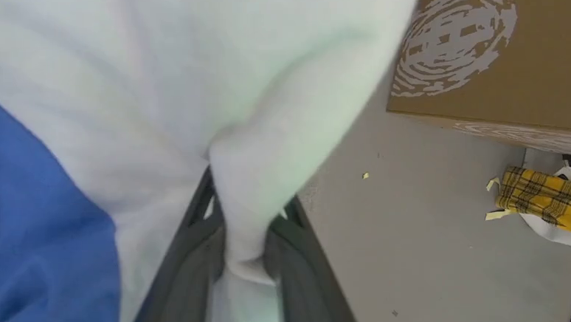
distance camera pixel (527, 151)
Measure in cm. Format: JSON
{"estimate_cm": 85.9}
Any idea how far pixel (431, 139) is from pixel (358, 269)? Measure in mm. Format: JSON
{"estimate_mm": 272}
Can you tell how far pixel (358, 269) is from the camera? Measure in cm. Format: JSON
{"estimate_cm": 65.4}
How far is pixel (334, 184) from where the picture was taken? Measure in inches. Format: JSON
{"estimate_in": 23.5}
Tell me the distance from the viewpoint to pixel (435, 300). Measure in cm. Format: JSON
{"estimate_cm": 78.4}
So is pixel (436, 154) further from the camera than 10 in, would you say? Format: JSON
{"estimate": true}
